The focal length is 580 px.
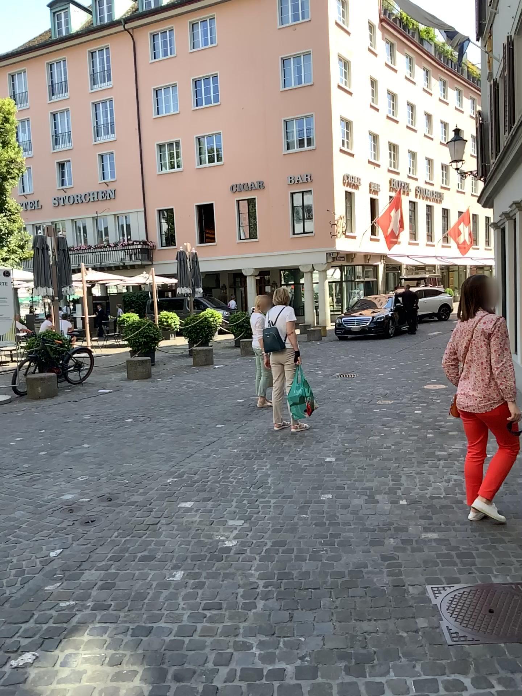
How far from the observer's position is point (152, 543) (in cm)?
375

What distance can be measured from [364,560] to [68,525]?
7.02 feet

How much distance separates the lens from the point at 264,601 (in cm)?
297

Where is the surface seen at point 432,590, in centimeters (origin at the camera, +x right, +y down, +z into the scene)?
(87, 124, 296)

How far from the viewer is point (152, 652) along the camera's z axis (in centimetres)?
261

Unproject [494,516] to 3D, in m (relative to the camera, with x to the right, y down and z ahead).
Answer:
(1.49, 1.09, 3.72)

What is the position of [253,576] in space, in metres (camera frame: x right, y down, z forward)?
(-0.05, 1.29, 3.24)

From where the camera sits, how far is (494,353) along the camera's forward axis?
3561 millimetres

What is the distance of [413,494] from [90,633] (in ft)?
8.26

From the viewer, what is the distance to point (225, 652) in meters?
2.58

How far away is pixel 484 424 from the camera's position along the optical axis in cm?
373

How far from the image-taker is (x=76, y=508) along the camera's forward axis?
4477 mm

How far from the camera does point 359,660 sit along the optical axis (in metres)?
2.45

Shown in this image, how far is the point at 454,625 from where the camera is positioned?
8.69 ft

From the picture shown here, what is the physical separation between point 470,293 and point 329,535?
1.77 m
